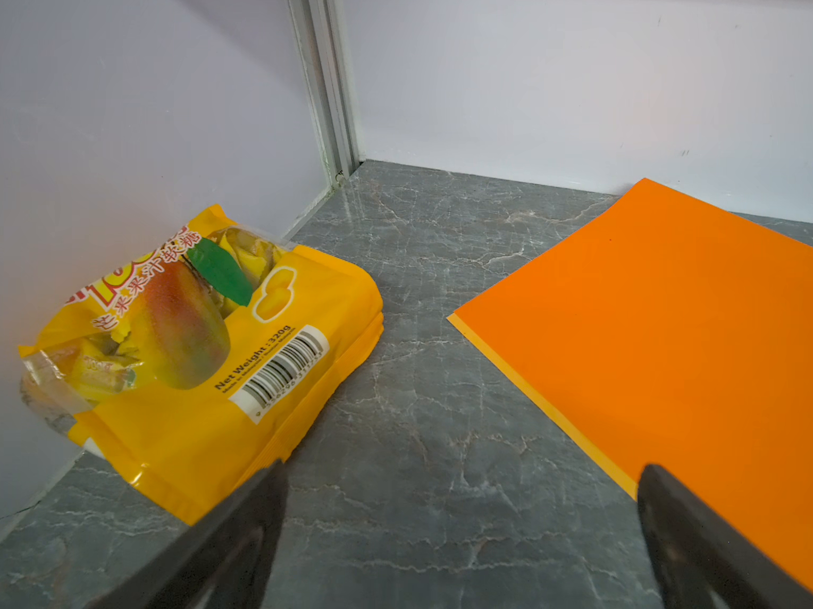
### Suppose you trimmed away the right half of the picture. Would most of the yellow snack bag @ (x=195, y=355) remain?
yes

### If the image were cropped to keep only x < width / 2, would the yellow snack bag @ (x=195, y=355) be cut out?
no

